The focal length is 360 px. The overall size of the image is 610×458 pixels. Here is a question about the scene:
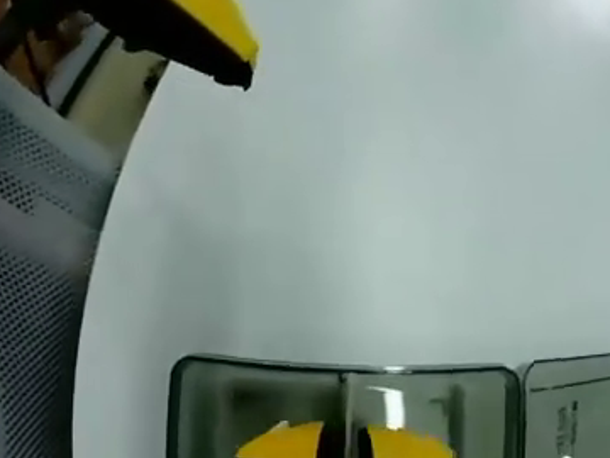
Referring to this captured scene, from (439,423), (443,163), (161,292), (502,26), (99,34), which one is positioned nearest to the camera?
(439,423)

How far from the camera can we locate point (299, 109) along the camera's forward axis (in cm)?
21.0

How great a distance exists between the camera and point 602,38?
273 mm

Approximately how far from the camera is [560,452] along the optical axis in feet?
0.305

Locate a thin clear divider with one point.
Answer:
[344, 402]

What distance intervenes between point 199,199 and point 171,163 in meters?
0.033

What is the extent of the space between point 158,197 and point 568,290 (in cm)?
22.9

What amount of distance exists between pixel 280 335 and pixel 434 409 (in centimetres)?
7.5

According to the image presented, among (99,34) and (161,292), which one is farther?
(99,34)

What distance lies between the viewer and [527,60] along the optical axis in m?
0.236

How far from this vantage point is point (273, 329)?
0.501ft

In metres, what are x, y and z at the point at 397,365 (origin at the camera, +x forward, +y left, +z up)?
(0.142, -0.039, -0.058)

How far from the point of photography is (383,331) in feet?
0.489

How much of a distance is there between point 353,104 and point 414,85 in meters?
0.047

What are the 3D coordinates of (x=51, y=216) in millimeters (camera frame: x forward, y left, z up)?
(170, 147, 11)

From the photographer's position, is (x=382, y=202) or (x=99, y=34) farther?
(x=99, y=34)

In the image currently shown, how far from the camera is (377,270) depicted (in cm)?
16.2

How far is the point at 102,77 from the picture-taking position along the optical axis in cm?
148.6
